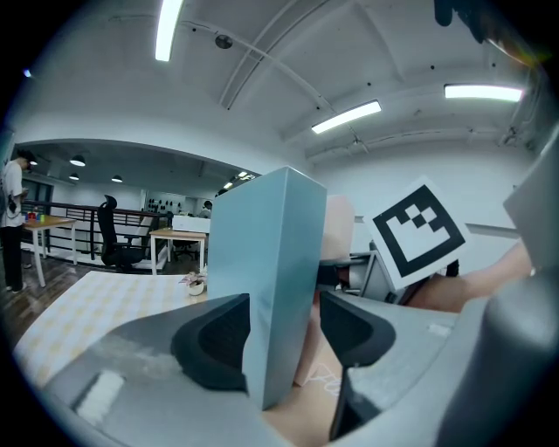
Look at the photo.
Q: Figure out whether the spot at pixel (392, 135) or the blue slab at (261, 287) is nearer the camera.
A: the blue slab at (261, 287)
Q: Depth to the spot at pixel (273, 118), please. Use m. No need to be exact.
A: ~2.48 meters
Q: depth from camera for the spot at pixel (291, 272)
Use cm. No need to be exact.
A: ~10 centimeters
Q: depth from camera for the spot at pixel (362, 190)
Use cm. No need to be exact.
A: ~263 centimeters
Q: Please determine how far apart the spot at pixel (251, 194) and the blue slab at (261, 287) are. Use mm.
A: ~85 millimeters
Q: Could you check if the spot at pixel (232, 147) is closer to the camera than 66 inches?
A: nope
